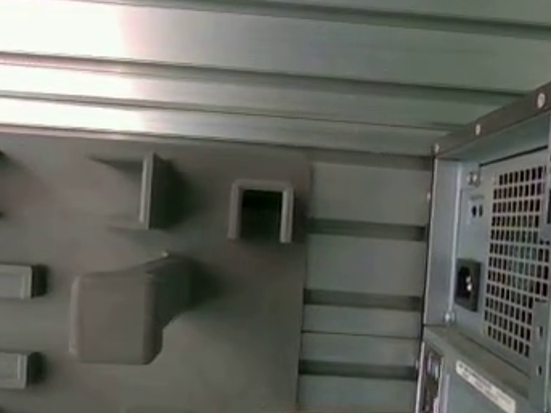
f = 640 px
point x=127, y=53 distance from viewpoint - 36 cm
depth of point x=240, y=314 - 35 cm
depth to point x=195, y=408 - 35 cm
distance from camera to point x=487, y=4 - 36 cm
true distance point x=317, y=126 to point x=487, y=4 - 12 cm
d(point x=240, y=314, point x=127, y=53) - 16 cm
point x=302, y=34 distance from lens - 36 cm
